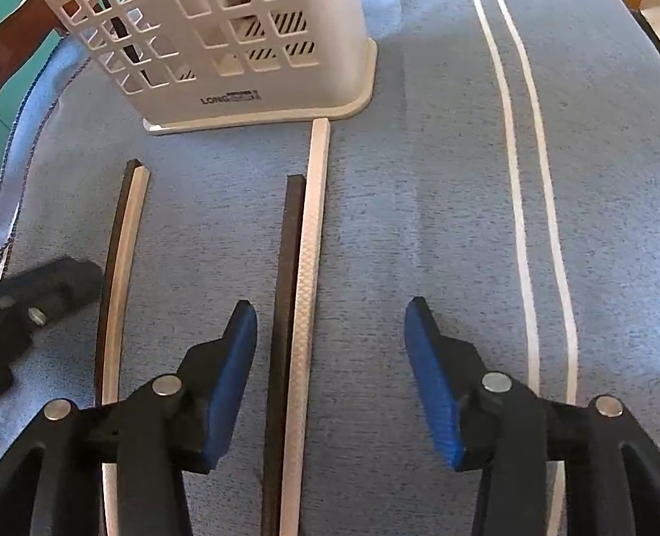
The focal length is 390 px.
Which is the far one, pixel (221,218) or the basket @ (212,1)?

The farther one is pixel (221,218).

Estimate how far from the lens pixel (105,383) is. I need it in cm.

I'd say 13.9 cm.

please estimate depth for pixel (230,376)
I need it in cm.

9.0 cm.

Is the cloth @ (627,211) less than 6 cm away from where the picture was taken?

Nope

